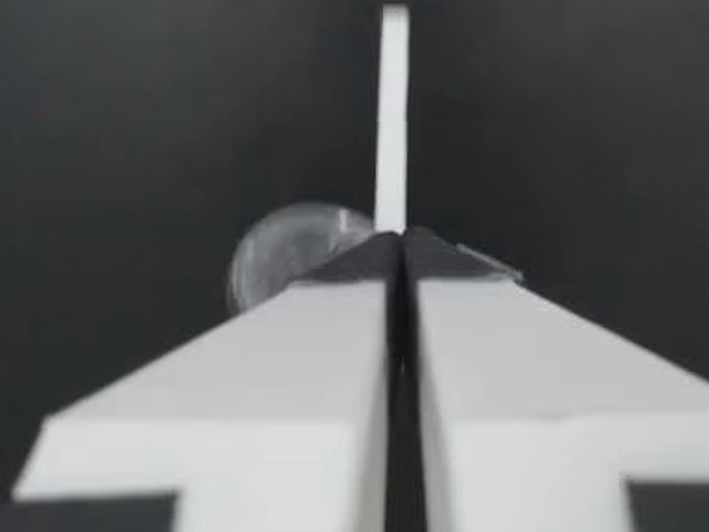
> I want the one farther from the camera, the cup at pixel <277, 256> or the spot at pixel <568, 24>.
spot at pixel <568, 24>
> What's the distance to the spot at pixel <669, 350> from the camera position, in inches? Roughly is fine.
13
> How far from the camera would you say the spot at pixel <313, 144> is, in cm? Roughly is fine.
39
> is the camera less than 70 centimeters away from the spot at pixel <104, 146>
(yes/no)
yes
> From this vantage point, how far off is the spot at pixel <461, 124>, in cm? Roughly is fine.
40
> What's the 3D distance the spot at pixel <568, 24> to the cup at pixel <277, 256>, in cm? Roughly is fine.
16
